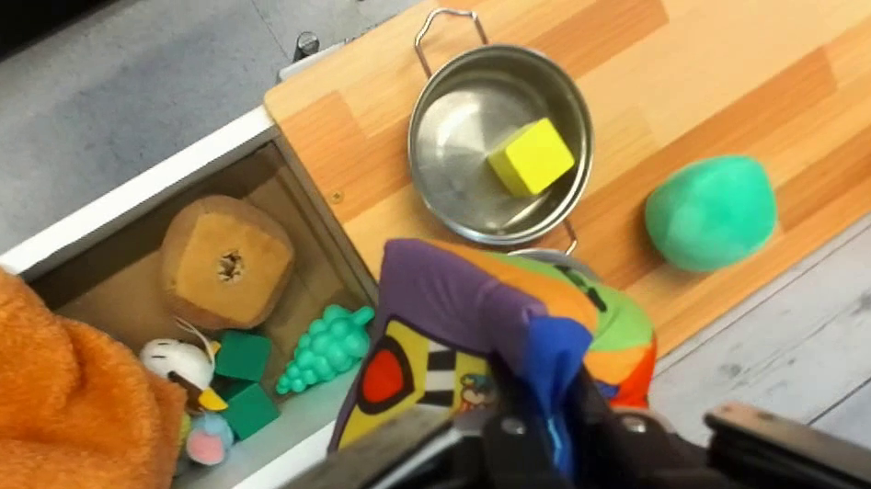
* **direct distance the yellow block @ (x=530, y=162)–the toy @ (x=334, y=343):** 15.9 centimeters
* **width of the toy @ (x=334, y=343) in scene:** 3.5 centimeters
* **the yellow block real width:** 3.7 centimeters
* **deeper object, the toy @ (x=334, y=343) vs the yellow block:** The toy
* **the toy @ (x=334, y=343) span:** 7.3 centimeters
